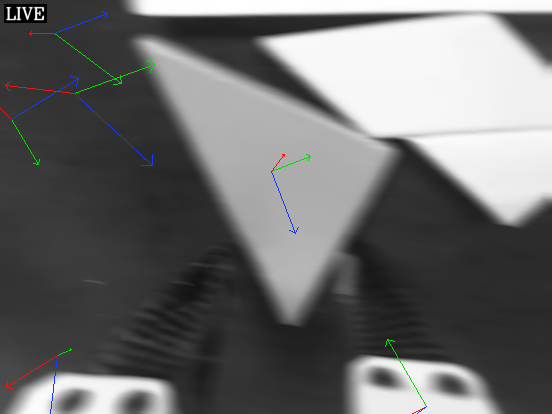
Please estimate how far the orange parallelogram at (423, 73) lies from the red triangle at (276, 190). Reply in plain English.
The segment joining the orange parallelogram at (423, 73) and the red triangle at (276, 190) has a length of 1.9 inches.
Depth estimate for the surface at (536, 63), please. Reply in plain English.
The range from the camera to the surface at (536, 63) is 3.4 inches.
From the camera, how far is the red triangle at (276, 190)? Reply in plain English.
Seen from the camera, the red triangle at (276, 190) lies at a depth of 4.5 inches.
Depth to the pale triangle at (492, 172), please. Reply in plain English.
In camera coordinates, the pale triangle at (492, 172) has a depth of 4.0 inches.
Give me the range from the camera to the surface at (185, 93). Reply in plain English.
Measured from the camera, the surface at (185, 93) is 4.1 inches away.
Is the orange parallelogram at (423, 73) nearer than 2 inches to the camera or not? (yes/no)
No
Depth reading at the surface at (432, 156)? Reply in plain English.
The z-distance from the camera to the surface at (432, 156) is 4.0 inches.
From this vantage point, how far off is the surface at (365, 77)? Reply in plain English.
The range from the camera to the surface at (365, 77) is 3.7 inches.
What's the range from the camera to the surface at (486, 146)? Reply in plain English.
The camera sees the surface at (486, 146) at a depth of 3.9 inches.
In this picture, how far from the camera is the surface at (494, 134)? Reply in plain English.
The range from the camera to the surface at (494, 134) is 3.8 inches.
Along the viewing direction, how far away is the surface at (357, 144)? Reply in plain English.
The estimated depth of the surface at (357, 144) from the camera is 4.1 inches.
